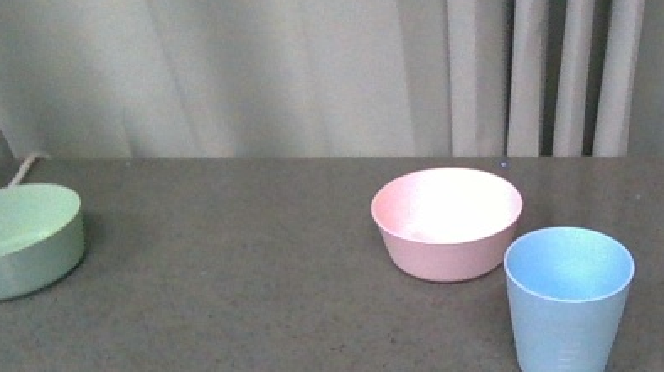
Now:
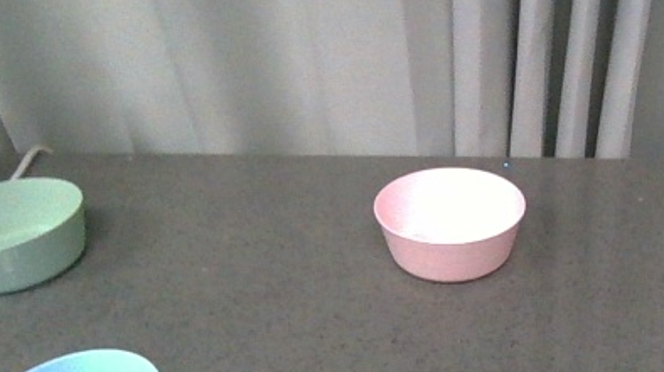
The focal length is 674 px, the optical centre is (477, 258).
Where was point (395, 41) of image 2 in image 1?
[390, 42]
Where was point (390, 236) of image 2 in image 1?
[387, 237]
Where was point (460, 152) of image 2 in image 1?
[458, 151]
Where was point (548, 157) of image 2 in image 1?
[545, 155]
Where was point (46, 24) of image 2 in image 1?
[42, 30]
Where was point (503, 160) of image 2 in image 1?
[500, 159]
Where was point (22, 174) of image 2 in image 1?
[21, 180]
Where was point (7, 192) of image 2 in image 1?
[6, 199]
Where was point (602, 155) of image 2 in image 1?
[599, 153]
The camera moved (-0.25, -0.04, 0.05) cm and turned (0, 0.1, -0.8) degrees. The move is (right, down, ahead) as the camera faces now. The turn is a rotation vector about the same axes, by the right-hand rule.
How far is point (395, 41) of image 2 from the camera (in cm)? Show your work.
Match in image 1: (390, 42)
Lens distortion: small
Without the rotation = (390, 42) rotated by (0, -0.1, 0.8) degrees = (392, 41)
Parallax in x = 392 − 395 = -3 px, too small to triangulate
Depth ≈ 64.5 cm
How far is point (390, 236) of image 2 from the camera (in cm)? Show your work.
Match in image 1: (387, 237)
Lens distortion: small
Without the rotation = (387, 237) rotated by (0, -0.1, 0.8) degrees = (386, 236)
Parallax in x = 386 − 390 = -4 px, too small to triangulate
Depth ≈ 51.7 cm
